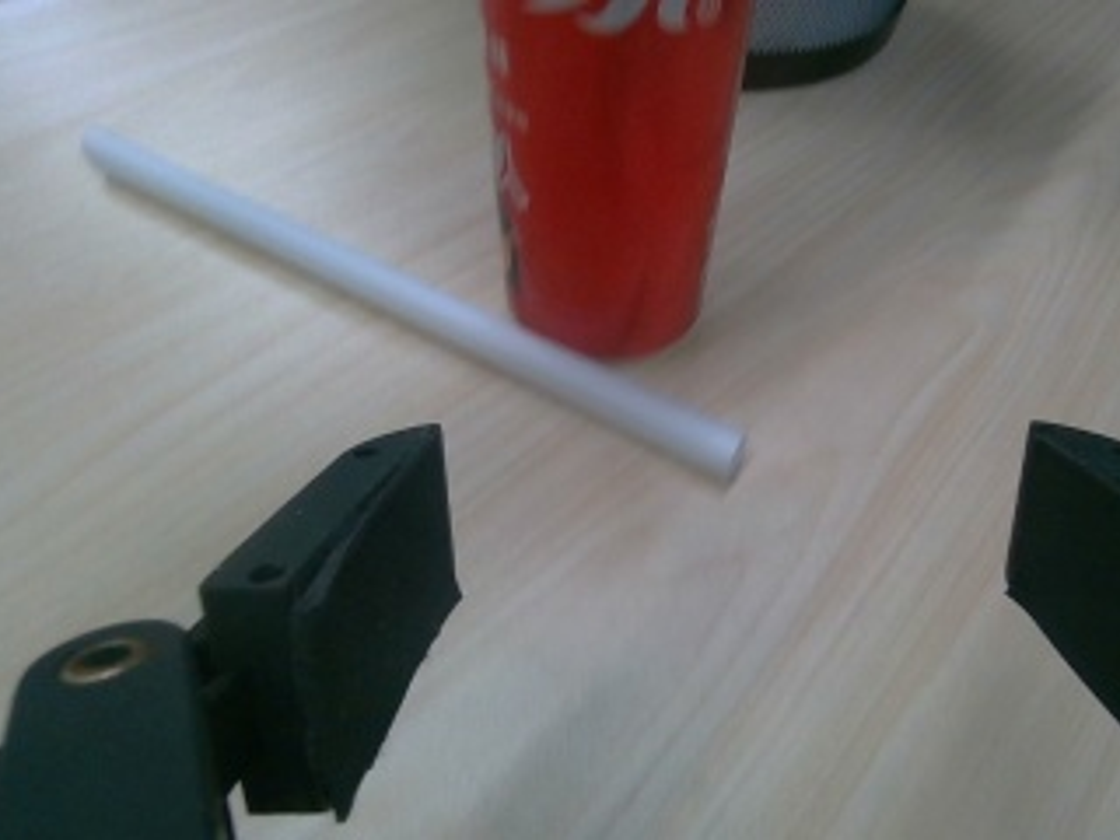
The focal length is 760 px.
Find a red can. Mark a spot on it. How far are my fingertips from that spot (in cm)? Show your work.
Where the fingertips would meet: pixel (722, 470), depth ≈ 11.4 cm
Red can: pixel (614, 71), depth ≈ 15.1 cm
Ahead = object depth - fingertip depth = 15.1 - 11.4 = 3.7 cm
Right of the fingertips ≈ -1.8 cm
Down from the fingertips ≈ -7.7 cm
Distance = √(ahead² + right² + down²) = √(3.7² + (-1.8)² + (-7.7)²) = 8.7 cm
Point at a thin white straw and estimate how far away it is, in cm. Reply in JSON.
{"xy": [659, 421], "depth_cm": 20.0}
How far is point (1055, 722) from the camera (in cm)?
16.6
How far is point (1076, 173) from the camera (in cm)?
29.3
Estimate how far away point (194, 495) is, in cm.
18.2
